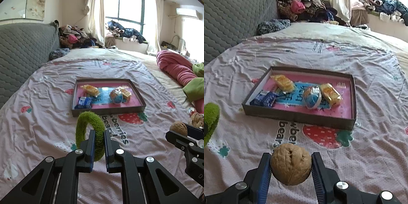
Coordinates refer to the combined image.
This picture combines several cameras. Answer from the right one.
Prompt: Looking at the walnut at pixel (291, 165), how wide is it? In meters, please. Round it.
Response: It measures about 0.03 meters.

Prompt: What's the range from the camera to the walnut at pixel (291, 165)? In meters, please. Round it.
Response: It's roughly 0.10 meters from the lens.

